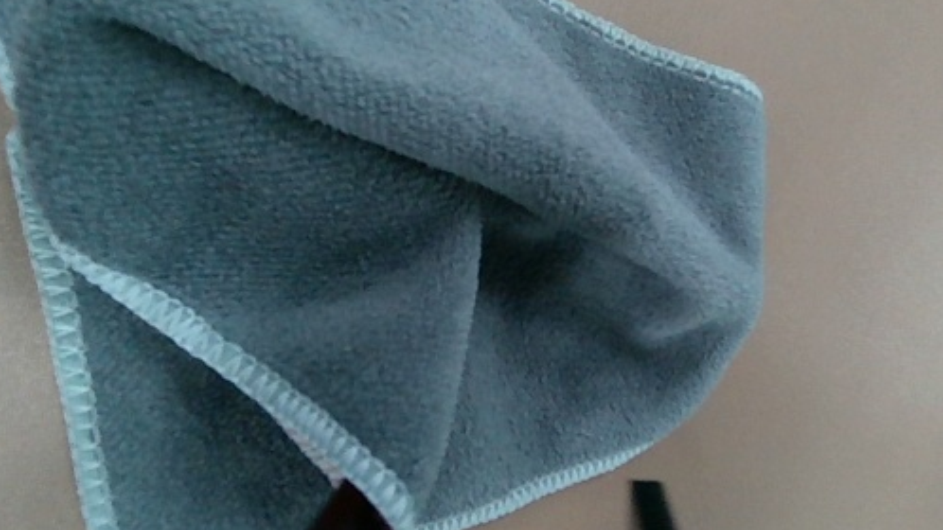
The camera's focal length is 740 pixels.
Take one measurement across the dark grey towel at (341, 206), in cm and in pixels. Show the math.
Real size ~ 17.9 cm
Edge pixels: (17, 202), (763, 213)
Size in pixels = sqrt((763 - 17)**2 + (213 - 202)**2) = 746 px
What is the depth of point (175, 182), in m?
0.13
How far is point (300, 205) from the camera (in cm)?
13.7
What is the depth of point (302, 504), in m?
0.16
